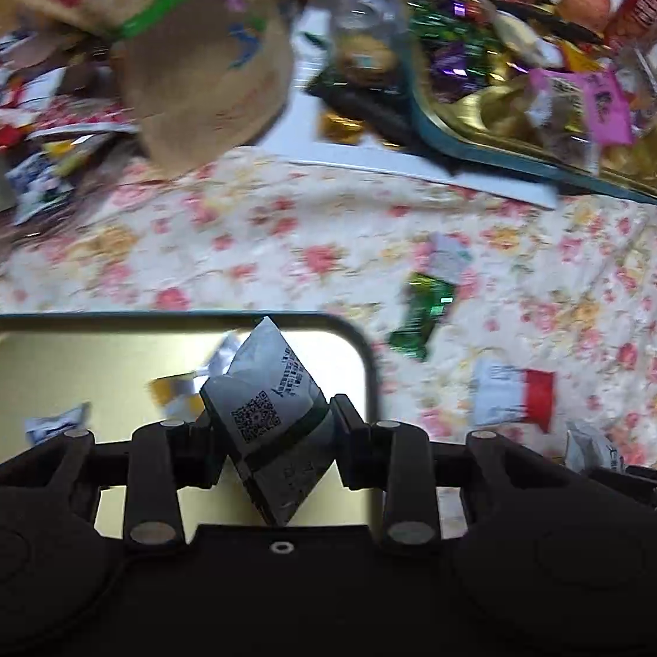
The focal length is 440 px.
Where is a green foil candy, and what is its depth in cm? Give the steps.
Pixel: (427, 296)
Edge pixels: (402, 352), (436, 278)
Apparent size = sqrt((436 - 402)**2 + (352 - 278)**2) = 81 px
True size ~ 5.5 cm
Distance = focal length * true size / apparent size = 440 * 5.5 / 81 = 29.9 cm
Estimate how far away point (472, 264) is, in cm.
31.1
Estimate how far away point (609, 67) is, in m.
0.262
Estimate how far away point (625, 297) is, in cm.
30.0
